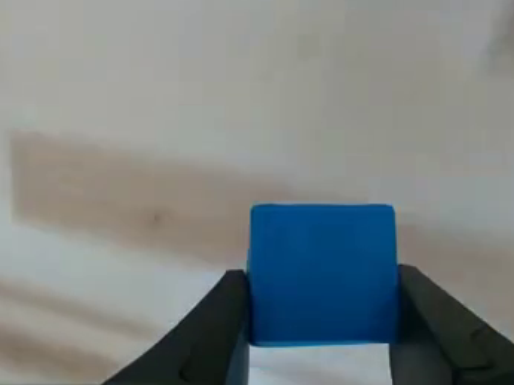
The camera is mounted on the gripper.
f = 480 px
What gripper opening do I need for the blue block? 1.1 in.
